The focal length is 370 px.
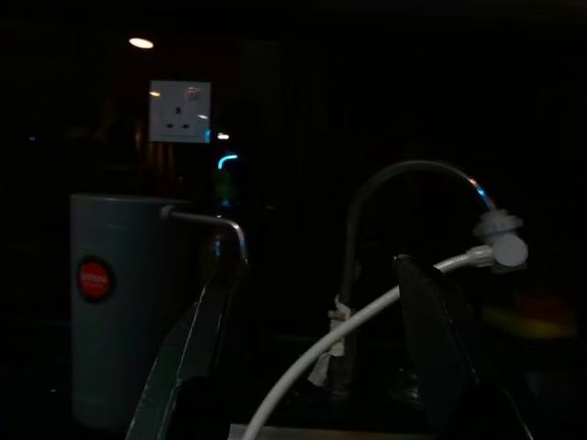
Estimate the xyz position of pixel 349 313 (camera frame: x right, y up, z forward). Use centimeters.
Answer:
(6.5, -12.6, 45.1)

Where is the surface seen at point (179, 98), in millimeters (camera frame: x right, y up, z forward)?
(-157, 149, 492)

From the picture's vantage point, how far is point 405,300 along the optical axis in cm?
9.9

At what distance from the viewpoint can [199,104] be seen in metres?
0.494

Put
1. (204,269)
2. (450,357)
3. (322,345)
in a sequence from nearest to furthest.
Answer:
(450,357)
(322,345)
(204,269)

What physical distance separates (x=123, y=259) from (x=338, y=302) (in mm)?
253

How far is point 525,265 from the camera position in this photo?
347 mm

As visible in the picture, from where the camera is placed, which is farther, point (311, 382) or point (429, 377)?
point (311, 382)

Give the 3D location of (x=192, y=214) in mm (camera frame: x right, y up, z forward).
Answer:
(-102, -4, 361)

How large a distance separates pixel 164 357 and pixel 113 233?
32.2 centimetres

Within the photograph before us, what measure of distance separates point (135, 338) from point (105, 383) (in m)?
0.054

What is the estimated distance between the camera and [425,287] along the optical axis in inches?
3.41

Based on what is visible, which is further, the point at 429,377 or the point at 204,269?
the point at 204,269

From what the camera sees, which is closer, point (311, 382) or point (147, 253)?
point (147, 253)

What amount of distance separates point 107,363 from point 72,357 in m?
0.046

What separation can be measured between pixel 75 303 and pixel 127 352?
0.071 meters

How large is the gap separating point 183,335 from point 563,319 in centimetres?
51.2

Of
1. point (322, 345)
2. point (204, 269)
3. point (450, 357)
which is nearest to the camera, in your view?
point (450, 357)

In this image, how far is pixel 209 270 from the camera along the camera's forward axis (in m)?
0.431

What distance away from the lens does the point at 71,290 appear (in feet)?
1.202

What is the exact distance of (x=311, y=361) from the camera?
1.117 ft

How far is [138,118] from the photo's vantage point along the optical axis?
1.619 ft

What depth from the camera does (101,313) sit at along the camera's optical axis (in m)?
0.357
